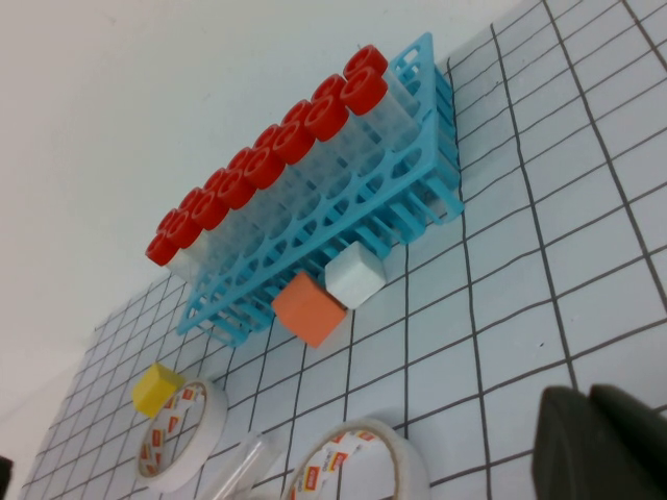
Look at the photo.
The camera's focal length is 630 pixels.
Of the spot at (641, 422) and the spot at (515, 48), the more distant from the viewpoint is the spot at (515, 48).
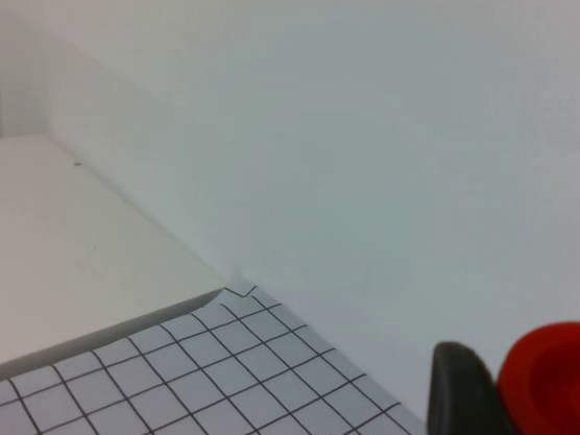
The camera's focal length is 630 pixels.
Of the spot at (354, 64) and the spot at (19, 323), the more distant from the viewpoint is the spot at (19, 323).
